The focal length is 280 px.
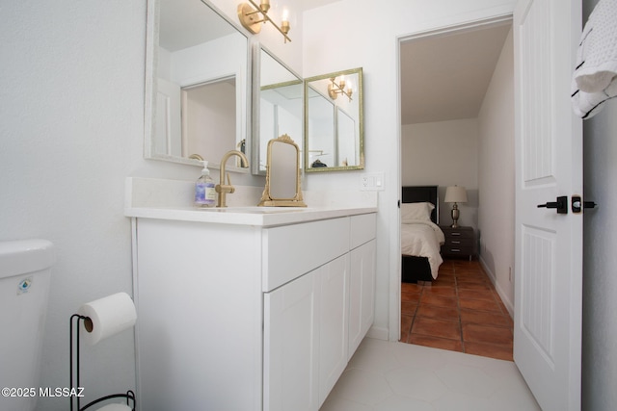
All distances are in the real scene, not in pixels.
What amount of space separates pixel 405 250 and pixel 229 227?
2786mm

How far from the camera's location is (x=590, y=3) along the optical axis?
107 centimetres

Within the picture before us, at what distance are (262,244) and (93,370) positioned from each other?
729mm

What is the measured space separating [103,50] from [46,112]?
0.28m

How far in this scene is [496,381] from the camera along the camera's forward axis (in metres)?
1.46

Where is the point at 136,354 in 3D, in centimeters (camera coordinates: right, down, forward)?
(-62, 54, 102)

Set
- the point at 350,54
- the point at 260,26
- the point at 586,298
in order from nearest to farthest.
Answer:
the point at 586,298
the point at 260,26
the point at 350,54

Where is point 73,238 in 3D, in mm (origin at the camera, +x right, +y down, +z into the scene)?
(-711, 99, 858)

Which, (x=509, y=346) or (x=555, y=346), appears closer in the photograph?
(x=555, y=346)

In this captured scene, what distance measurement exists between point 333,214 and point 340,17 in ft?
5.39

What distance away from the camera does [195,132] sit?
1.28 metres

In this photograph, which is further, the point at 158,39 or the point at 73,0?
the point at 158,39

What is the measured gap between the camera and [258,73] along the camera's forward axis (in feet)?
5.40

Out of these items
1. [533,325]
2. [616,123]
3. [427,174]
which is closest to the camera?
[616,123]

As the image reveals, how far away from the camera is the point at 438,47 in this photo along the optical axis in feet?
9.37

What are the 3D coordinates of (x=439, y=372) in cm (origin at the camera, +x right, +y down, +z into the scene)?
(71, 91, 154)

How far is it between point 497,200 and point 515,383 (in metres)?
2.23

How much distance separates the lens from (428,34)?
1.84 m

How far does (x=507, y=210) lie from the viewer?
2.67 m

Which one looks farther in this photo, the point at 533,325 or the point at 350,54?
the point at 350,54

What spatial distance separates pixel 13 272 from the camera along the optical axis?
0.60m

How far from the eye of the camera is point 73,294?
2.83 feet

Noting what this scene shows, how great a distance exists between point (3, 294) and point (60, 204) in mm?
313
